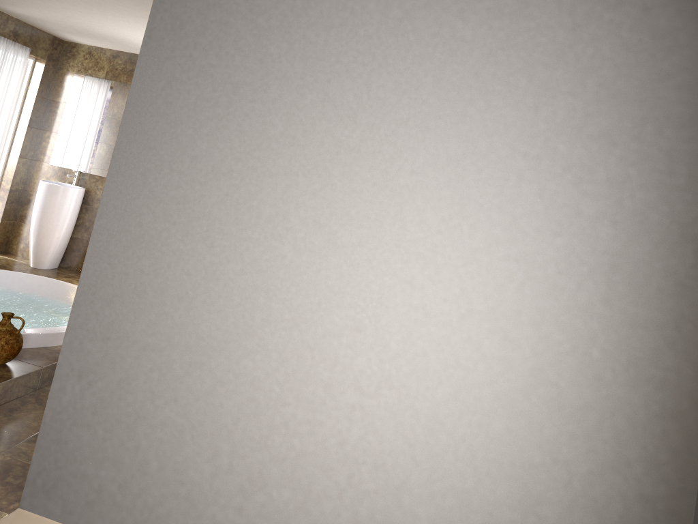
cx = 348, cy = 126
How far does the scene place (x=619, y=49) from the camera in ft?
7.10

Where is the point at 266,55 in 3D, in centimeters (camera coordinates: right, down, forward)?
(-34, -29, 239)

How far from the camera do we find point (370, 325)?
216 cm

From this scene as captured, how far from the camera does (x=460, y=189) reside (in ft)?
7.16

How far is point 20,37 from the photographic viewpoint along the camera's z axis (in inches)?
246

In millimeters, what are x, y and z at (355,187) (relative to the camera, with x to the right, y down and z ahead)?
(25, 232, 2246)

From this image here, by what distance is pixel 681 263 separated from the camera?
2.02 m

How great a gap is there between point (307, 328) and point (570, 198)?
107 centimetres

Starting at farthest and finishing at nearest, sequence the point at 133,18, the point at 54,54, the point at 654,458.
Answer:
the point at 54,54 → the point at 133,18 → the point at 654,458

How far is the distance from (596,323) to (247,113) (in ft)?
4.90

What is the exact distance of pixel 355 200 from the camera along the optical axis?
7.34 feet

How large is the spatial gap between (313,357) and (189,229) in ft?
2.25

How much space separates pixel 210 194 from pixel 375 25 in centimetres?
94

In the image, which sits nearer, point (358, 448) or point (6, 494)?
point (358, 448)

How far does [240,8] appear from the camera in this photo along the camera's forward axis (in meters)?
2.43

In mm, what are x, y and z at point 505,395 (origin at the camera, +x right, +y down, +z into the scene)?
(544, 935, 2050)

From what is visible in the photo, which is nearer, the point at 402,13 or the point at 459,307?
the point at 459,307

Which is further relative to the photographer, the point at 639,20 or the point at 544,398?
the point at 639,20

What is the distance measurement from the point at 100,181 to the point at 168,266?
472cm

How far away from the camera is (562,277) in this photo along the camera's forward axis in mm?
2078

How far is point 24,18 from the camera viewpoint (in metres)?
6.03

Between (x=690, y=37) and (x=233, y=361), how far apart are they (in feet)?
6.76

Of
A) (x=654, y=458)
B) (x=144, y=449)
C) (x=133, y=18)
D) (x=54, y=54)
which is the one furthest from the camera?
(x=54, y=54)
